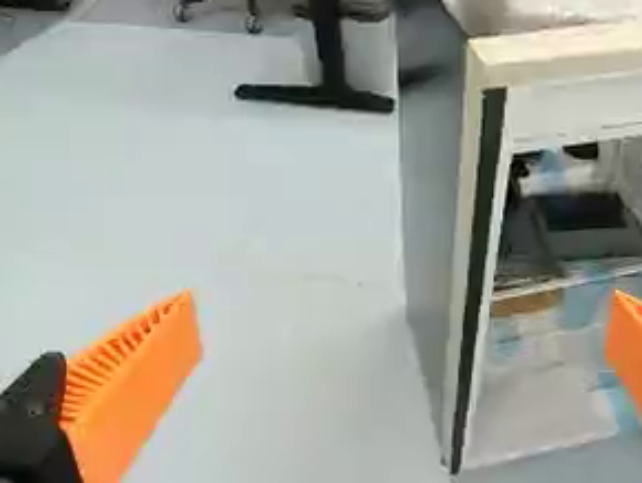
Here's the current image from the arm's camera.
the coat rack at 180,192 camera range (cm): not in view
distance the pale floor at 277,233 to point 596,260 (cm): 85.3
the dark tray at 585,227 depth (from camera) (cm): 75.2
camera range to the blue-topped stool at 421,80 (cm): can't see any blue-topped stool
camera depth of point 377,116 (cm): 172.7
